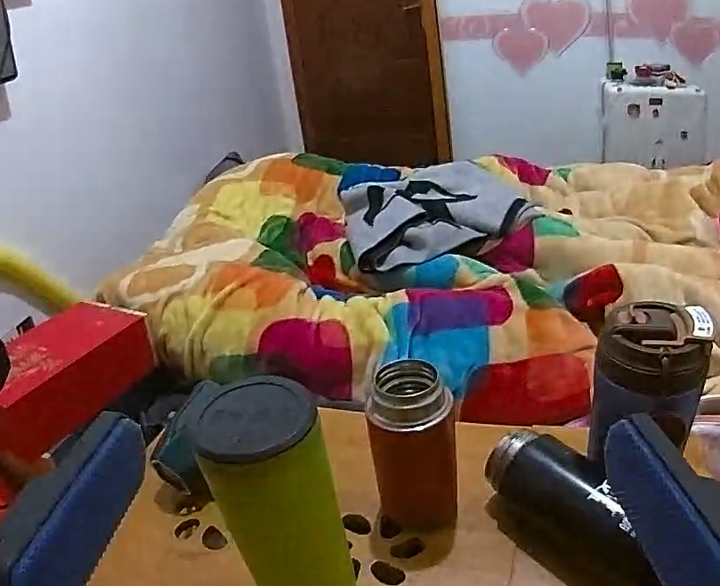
please estimate depth for the point at x=66, y=222
Say it as you would aloud.
One hundred fifty-seven centimetres
Nearer to camera: the dark blue tumbler at pixel x=650, y=379, or the open brown flask at pixel x=411, y=455?
The dark blue tumbler
Assess if the point at x=424, y=133 is at a larger distance from the camera than the point at x=12, y=438.
Yes
Please report the distance between the lens and the point at x=275, y=118. Say it as you would aloud.
Two hundred ninety-one centimetres
What's the z-distance of the point at x=622, y=148 from the camera? Say it as you would aloud.
One hundred sixty-six centimetres
Need depth of the point at x=110, y=222 from the camera. Say it as you would aloud.
One hundred seventy-seven centimetres
Can you tell how far the point at x=231, y=451 is from the camera? Say it as you would aloud.
Twenty-four centimetres
